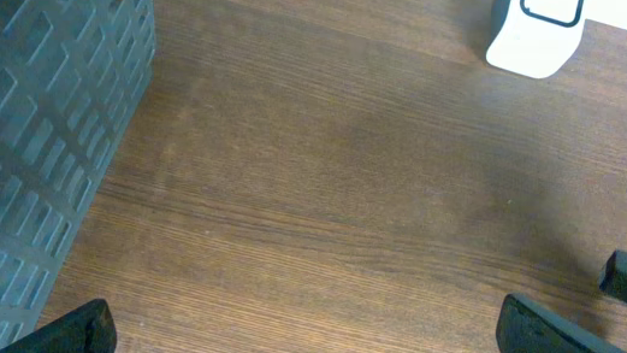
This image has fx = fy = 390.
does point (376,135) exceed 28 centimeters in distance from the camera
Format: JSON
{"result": true}
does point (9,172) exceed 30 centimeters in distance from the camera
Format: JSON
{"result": false}
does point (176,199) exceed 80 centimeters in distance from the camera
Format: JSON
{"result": false}
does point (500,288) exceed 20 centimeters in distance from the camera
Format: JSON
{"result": true}
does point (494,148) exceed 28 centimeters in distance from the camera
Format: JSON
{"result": true}
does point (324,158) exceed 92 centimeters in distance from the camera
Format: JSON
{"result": false}
